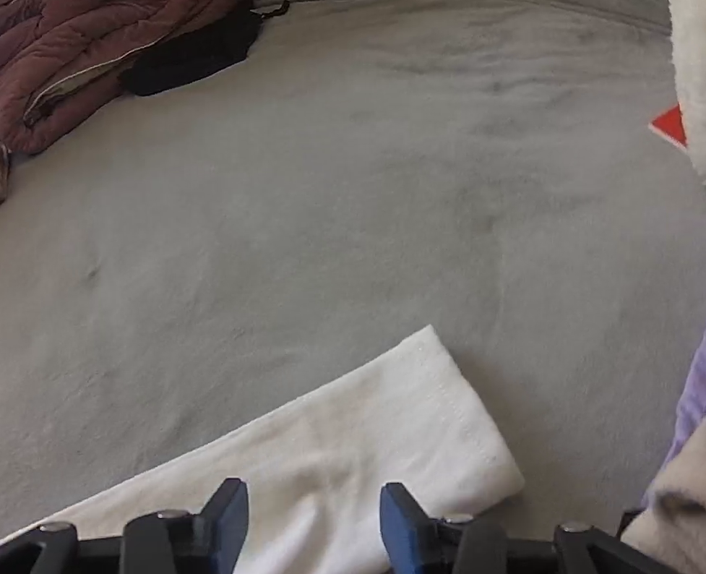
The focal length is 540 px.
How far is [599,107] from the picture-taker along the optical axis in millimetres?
323

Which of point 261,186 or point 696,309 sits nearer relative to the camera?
point 696,309

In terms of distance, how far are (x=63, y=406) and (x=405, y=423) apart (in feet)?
0.649

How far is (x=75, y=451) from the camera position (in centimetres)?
24.2

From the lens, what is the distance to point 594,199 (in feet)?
0.873

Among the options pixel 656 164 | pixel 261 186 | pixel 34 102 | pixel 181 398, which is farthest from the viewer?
pixel 34 102

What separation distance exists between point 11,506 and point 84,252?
21.6cm

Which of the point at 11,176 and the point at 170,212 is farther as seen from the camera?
the point at 11,176

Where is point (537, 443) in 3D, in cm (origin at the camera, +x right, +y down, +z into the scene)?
(7.0, 5.6, 18.6)

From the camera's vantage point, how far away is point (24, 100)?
0.622m

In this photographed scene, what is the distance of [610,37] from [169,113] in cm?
44.7

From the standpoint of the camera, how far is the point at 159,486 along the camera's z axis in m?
0.214

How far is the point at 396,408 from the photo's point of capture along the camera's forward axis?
20.5 centimetres

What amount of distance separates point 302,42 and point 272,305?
1.348ft

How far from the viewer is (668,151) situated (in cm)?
27.8

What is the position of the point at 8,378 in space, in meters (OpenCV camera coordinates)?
(-0.232, 0.055, 0.305)

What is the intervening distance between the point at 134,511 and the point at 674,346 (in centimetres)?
24.3

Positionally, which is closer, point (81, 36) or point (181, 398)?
point (181, 398)

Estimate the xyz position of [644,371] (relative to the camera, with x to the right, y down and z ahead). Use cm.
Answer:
(11.8, 3.0, 19.2)

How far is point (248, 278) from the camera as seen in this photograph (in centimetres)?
29.8

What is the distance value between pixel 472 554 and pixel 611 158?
10.86 inches

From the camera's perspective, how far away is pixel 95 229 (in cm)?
40.7

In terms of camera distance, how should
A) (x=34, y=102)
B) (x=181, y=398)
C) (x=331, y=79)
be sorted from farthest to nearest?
(x=34, y=102)
(x=331, y=79)
(x=181, y=398)
